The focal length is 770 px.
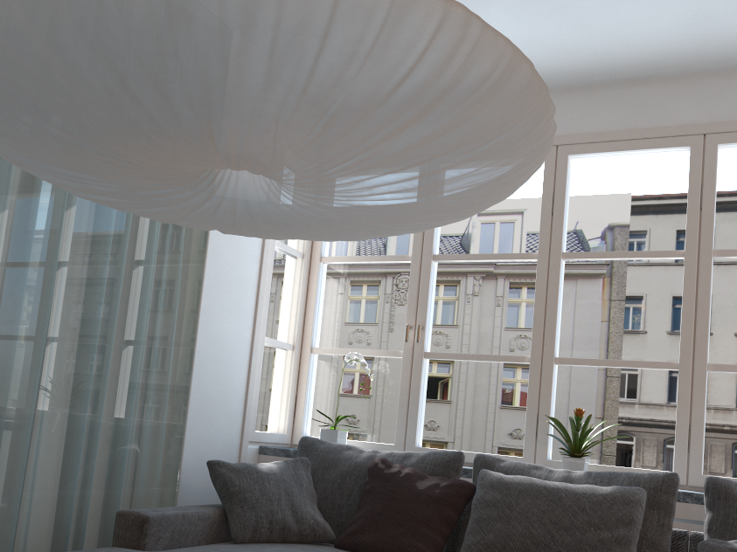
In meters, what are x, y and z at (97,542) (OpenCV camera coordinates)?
(-1.07, 1.06, 2.97)

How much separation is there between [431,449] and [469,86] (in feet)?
9.17

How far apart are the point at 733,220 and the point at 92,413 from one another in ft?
192

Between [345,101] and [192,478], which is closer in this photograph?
[345,101]

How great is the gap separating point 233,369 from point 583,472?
1.74 m

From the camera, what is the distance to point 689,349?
11.6 ft

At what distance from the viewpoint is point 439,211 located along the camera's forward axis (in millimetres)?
1942

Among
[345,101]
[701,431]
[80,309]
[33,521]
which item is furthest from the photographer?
[701,431]

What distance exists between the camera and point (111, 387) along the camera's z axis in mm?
3065

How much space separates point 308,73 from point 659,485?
2295 millimetres

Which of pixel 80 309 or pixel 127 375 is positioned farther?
pixel 127 375

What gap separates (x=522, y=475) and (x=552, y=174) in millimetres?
1630

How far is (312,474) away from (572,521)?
120 cm

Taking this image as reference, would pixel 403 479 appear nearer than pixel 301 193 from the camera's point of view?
No

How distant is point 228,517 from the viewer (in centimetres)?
306

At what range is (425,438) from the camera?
62.2m

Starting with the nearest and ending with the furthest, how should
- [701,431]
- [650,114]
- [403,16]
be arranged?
[403,16], [701,431], [650,114]

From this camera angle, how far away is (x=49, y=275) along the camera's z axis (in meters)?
2.81

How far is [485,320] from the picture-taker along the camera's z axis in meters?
62.3

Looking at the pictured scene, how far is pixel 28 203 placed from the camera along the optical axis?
274 centimetres

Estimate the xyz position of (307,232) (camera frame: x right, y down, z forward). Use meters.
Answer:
(-0.17, -0.12, 2.15)

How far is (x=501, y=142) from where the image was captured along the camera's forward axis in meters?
1.62

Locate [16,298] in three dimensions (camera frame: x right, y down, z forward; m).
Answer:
(-1.22, 0.08, 2.67)
